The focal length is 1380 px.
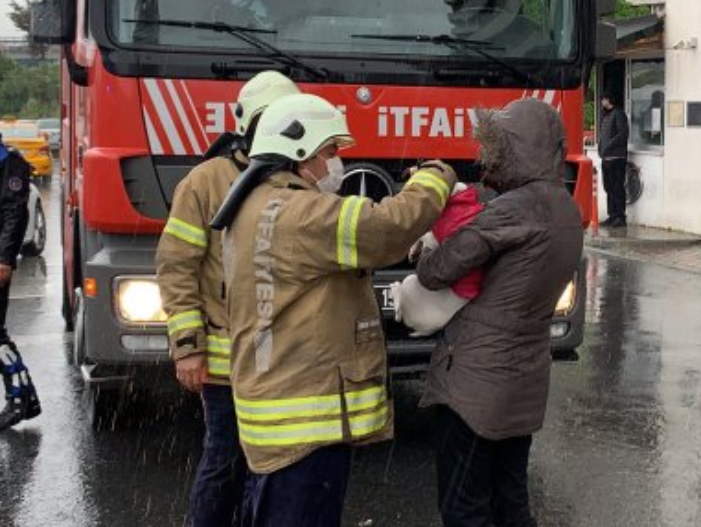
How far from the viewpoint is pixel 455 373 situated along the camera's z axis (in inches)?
167

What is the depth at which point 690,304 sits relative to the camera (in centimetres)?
1227

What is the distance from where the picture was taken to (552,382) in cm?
875

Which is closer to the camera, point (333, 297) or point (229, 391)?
point (333, 297)

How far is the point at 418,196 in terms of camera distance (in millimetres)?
3929

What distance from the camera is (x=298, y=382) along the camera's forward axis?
13.2 ft

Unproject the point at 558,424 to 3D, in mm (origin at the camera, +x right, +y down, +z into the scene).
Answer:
(1147, 888, 7618)

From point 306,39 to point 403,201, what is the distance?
2.62m

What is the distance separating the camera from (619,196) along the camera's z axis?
1786cm

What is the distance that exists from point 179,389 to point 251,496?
408 cm

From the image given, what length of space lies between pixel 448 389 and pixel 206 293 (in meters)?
1.03

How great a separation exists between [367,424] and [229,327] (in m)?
0.57

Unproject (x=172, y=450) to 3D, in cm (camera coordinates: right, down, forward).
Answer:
(-91, 95, 719)

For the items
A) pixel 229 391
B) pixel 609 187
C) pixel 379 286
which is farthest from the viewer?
pixel 609 187

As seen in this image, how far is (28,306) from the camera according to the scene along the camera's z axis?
497 inches

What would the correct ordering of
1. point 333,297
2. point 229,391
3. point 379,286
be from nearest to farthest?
point 333,297 → point 229,391 → point 379,286

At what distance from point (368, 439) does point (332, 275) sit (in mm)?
524

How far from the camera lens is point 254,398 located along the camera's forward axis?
4053 mm

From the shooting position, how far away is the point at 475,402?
416 cm

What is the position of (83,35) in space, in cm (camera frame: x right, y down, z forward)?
(-124, -106, 652)

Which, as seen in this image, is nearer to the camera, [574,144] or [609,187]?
[574,144]

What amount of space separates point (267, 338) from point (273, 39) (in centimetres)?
262

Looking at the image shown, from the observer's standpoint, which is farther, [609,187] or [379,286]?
[609,187]
